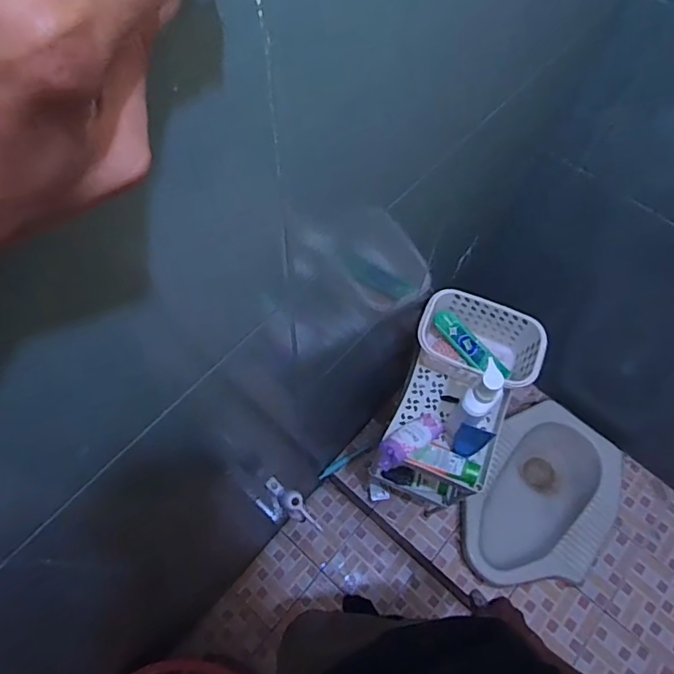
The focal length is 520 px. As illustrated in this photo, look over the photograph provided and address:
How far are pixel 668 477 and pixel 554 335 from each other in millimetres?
538

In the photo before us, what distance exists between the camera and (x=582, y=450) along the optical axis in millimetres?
1515

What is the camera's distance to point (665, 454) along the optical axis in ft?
5.14

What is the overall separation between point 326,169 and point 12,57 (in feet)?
3.25

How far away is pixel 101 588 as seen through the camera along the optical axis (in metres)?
1.26

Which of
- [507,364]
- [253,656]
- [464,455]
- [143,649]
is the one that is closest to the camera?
[464,455]

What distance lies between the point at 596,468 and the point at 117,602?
1.34m

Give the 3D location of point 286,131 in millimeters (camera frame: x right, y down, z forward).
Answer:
(-100, -404, 1020)

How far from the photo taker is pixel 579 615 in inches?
53.55

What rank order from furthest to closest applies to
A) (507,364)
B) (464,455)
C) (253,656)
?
(253,656) → (507,364) → (464,455)

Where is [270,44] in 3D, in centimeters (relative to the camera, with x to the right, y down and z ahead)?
(-12.2, -53.5, 94.8)

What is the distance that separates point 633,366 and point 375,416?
776 millimetres

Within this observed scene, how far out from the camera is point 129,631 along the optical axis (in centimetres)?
129.7

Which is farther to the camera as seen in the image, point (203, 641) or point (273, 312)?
point (203, 641)

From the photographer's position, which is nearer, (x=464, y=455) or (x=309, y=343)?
(x=464, y=455)

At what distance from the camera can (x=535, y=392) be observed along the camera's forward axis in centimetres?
158.9

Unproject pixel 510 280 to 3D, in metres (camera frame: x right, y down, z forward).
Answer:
(0.529, -0.173, 1.582)

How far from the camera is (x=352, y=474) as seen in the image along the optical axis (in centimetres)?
148.6

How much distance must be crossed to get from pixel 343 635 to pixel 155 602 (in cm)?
57.9

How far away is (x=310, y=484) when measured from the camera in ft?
5.32

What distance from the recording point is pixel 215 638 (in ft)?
4.80

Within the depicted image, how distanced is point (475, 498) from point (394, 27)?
115.8cm

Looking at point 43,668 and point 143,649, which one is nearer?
point 43,668
